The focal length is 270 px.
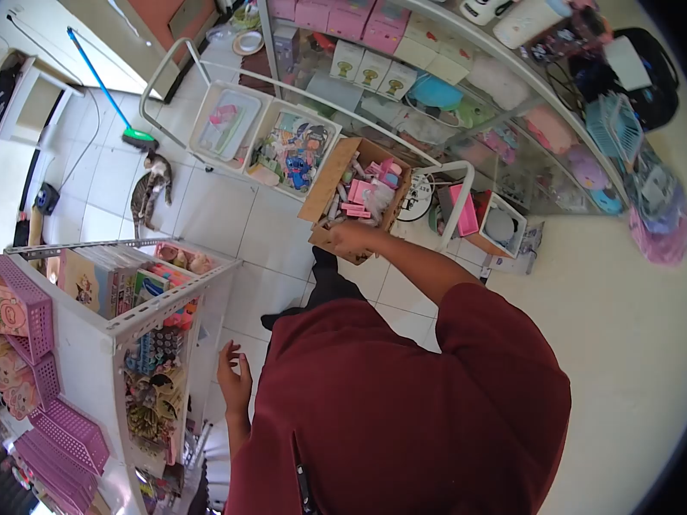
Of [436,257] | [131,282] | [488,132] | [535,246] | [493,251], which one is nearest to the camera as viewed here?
[436,257]

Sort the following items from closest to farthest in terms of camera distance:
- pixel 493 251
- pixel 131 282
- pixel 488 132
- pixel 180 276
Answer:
pixel 131 282, pixel 180 276, pixel 488 132, pixel 493 251

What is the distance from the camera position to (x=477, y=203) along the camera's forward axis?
124.1cm

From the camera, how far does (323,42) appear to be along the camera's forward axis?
22.89 inches

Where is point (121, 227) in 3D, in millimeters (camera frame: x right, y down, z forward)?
(-1286, -172, 1138)

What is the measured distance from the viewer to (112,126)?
1046mm

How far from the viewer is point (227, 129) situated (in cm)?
84.1

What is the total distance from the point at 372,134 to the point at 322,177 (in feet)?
1.712

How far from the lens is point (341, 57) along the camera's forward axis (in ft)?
1.993

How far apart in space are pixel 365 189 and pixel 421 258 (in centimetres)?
45.2

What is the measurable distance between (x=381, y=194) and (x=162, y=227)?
1169 mm

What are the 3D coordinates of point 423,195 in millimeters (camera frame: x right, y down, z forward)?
(420, -319, 1316)

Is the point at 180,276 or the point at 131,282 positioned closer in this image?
the point at 131,282

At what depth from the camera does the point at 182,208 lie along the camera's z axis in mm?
1215

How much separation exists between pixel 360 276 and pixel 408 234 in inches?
13.54

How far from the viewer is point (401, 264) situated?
49.7 centimetres

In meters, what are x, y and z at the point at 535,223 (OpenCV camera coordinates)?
(1.097, -0.182, 1.203)

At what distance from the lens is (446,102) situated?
0.697m

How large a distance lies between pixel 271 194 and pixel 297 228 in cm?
24.1

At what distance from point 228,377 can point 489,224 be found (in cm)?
135.2

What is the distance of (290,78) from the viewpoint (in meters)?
0.840

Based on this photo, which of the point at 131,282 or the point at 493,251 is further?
the point at 493,251
